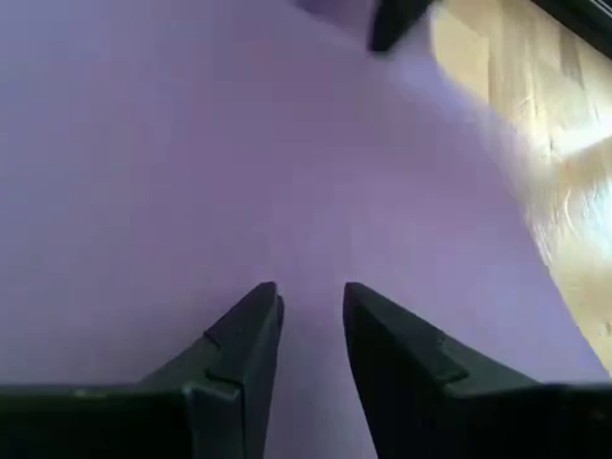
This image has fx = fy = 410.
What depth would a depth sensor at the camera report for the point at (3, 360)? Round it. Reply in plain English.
About 8cm.
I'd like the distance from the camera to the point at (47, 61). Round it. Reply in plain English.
About 11cm.
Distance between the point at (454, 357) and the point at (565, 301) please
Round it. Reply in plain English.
~14cm
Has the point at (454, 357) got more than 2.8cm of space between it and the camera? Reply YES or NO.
YES
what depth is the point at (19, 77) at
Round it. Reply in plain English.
Somewhere near 11cm.
